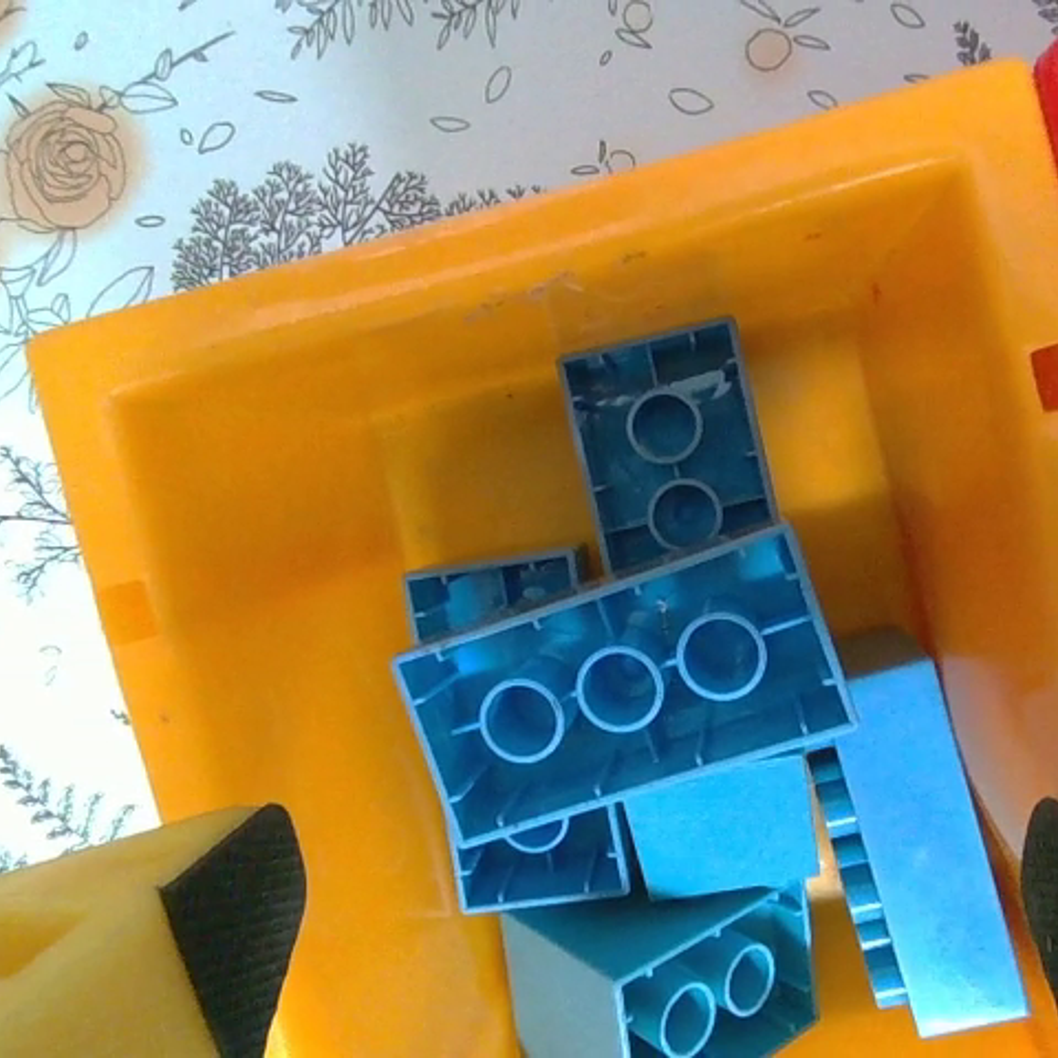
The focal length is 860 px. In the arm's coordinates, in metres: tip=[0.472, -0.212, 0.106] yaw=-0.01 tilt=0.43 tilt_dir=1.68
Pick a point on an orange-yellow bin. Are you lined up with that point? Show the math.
Orange-yellow bin: pixel (197, 441)
Going straight down, the gripper lands at: (670, 747)
Gap right in the picture: about -0.061 m
Gap up in the picture: about 0.047 m
Picture right, in the arm's axes = (cos(yaw), sin(yaw)) = (cos(-0.01), sin(-0.01)) = (1.000, -0.010)
Picture up, in the arm's axes = (-sin(yaw), cos(yaw)) = (0.010, 1.000)
Move = gap right * picture right + gap up * picture up = -0.061 * (1.000, -0.010) + 0.047 * (0.010, 1.000) = (-0.061, 0.048) m
Goal = tip + move = (0.472, -0.212) + (-0.061, 0.048) = (0.411, -0.164) m
Length of the move = sqrt((-0.061)^2 + 0.048^2) = 0.078 m
Lined up (within 0.02 m)? 0.078 >= 0.02, so no
